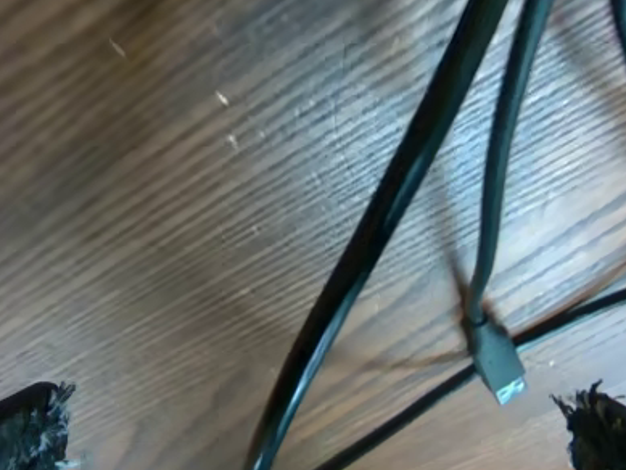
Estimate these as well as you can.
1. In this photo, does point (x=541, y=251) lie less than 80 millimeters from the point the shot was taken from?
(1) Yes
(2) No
(2)
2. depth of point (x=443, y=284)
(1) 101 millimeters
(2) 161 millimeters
(2)
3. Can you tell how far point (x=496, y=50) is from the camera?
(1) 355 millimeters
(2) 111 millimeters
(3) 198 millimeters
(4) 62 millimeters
(2)
